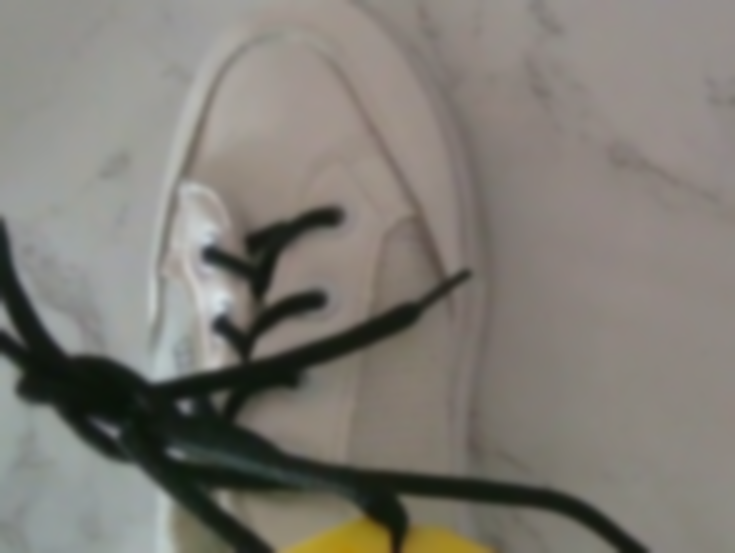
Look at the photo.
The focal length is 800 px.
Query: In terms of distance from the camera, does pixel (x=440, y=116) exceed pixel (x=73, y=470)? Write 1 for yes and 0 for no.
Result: 0
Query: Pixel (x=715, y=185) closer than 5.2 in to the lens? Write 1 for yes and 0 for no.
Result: 0
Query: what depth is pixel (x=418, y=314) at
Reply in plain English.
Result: 6.7 in or so.
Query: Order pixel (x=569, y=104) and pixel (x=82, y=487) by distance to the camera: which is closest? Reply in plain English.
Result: It's pixel (x=569, y=104).
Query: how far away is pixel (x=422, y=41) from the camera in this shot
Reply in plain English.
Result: Roughly 9.3 in from the viewpoint.
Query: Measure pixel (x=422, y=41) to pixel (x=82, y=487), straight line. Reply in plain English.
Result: I get 6.8 in.
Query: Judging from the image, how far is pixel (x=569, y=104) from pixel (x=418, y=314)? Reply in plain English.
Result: It's about 3.3 in.
